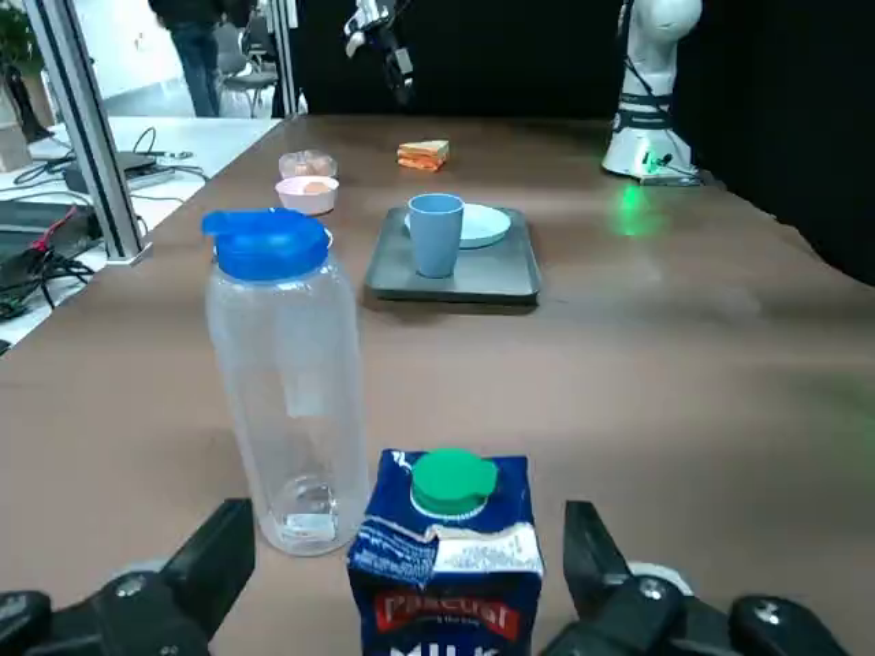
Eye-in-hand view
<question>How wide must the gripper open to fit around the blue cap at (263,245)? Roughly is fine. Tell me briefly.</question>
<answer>Around 0.06 m across.</answer>
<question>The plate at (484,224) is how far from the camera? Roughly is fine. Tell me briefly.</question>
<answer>About 0.90 m from the camera.</answer>
